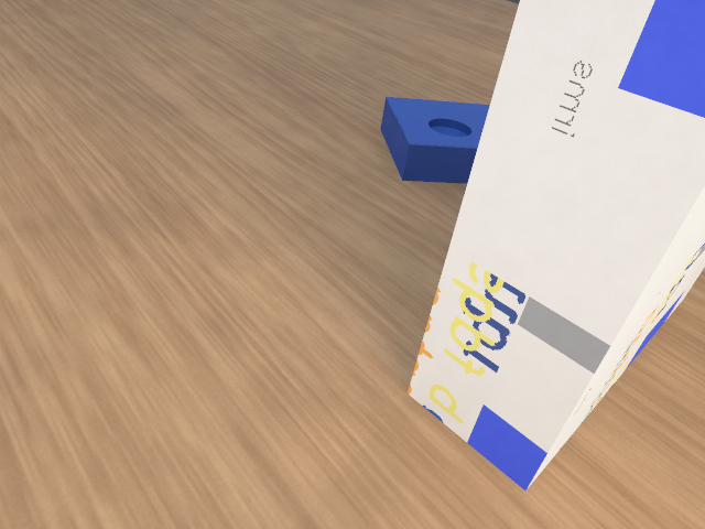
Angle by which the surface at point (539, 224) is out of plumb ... 0 degrees
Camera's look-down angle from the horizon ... 36 degrees
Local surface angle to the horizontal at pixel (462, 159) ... 90 degrees
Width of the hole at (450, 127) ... 0.02 m
